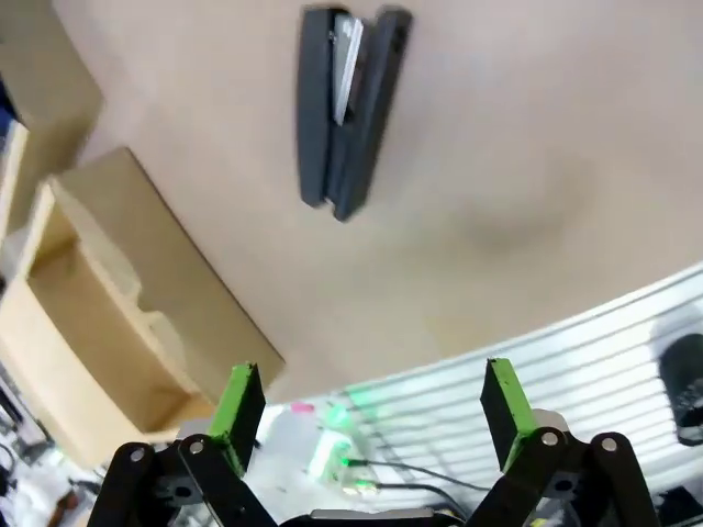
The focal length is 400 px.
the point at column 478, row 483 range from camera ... 558 millimetres
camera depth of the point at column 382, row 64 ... 183 millimetres
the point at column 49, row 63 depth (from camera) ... 238 millimetres
